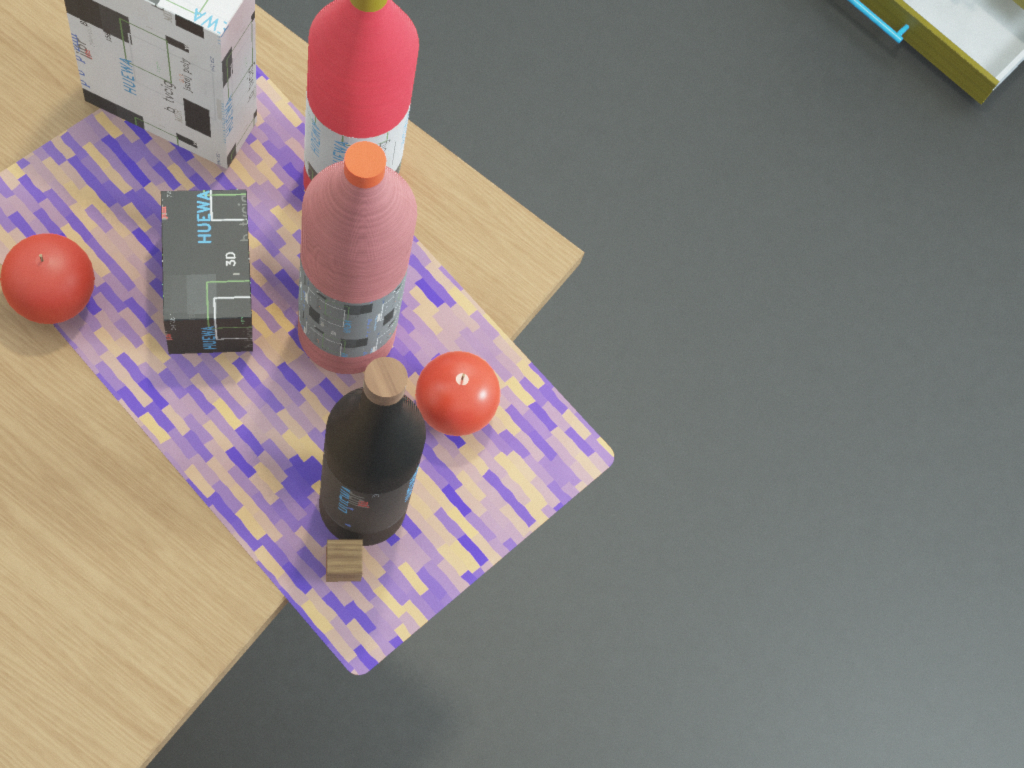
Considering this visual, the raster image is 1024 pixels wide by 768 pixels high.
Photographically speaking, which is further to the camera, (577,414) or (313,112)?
(577,414)

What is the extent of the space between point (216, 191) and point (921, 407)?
1.379 m

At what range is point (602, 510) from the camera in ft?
7.498

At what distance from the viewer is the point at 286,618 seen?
216.5 cm

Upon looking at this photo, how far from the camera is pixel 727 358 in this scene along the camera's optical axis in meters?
2.401

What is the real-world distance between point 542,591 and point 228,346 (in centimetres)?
94.5

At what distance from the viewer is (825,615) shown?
227.5 cm

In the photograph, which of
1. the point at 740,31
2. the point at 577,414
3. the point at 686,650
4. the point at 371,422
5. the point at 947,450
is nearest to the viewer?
the point at 371,422

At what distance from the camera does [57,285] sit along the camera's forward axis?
52.54 inches

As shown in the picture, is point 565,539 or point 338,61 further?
point 565,539

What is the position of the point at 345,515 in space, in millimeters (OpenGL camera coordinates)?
(-135, -107, -1286)

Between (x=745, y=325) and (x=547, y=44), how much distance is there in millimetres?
564

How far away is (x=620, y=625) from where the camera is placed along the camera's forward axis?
2.228m

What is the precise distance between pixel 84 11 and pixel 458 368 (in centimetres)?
43.3

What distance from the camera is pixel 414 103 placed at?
8.155ft

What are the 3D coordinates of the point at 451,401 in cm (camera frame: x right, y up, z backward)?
(-5.1, -1.5, -134.9)

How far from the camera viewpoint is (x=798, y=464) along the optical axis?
2355 mm
